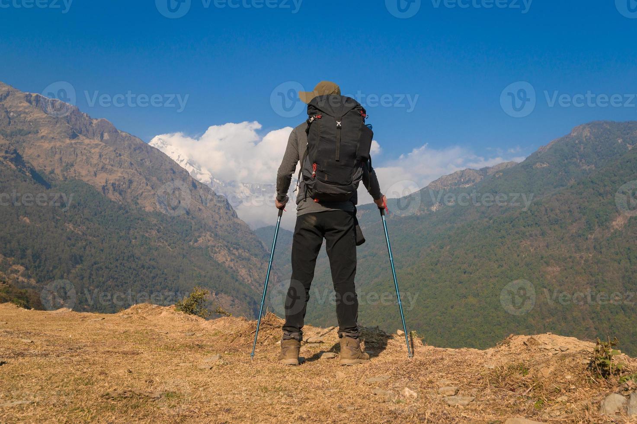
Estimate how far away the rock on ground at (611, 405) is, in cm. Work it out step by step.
Edge pixels: (600, 403), (626, 403)
Real size ≈ 17.1 cm
Size in the image = 626 - 600 = 26 px
Focal length ≈ 400 px
Distance from the camera = focal length · real size / size in the image = 400 · 17.1 / 26 = 263.1 cm
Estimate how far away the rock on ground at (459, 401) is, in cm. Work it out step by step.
Edge pixels: (444, 399), (473, 400)
Real size ≈ 25.6 cm
Size in the image = √((473 - 444)² + (400 - 399)²) = 29 px
Distance from the camera = focal length · real size / size in the image = 400 · 25.6 / 29 = 353.1 cm
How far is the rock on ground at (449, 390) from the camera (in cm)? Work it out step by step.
Edge pixels: (437, 391), (458, 391)
Real size ≈ 19.2 cm
Size in the image = 458 - 437 = 21 px
Distance from the camera = focal length · real size / size in the image = 400 · 19.2 / 21 = 365.7 cm
